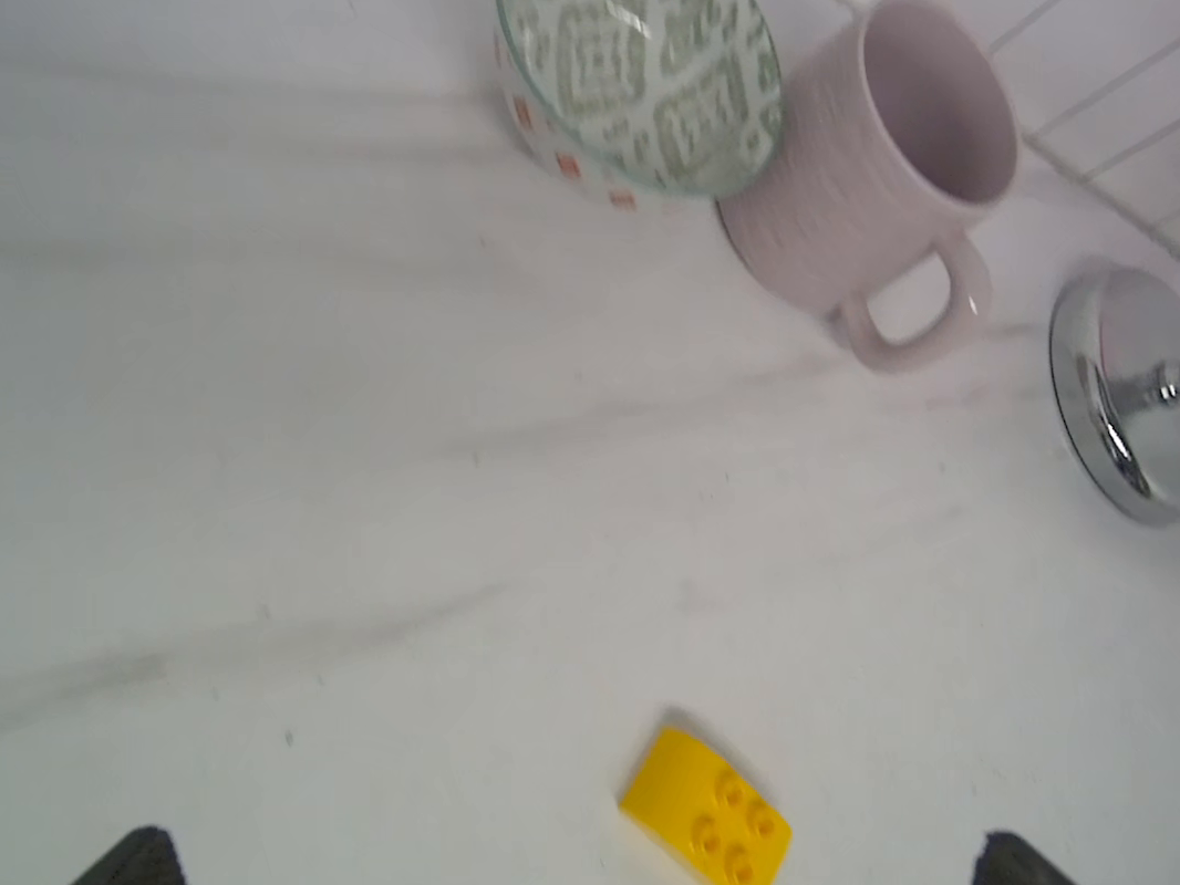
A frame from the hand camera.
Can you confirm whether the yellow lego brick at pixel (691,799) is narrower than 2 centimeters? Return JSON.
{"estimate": false}
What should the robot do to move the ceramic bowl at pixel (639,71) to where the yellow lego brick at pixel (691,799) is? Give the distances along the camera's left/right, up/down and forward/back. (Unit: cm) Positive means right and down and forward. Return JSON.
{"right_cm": 1.3, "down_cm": 25.7, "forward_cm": -5.4}
